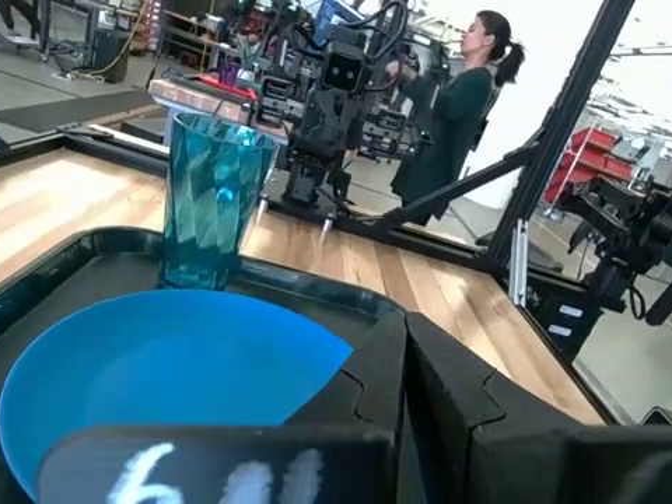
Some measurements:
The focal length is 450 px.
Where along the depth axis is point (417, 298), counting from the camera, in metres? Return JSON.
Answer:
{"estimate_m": 0.604}
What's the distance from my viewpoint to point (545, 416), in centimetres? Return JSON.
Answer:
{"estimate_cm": 5.8}
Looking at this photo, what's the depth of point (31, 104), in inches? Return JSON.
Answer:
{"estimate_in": 145.9}
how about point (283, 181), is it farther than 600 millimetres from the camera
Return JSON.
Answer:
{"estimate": true}
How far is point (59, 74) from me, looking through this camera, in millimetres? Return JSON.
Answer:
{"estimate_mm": 4682}
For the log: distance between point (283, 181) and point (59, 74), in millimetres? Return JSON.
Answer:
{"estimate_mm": 4974}
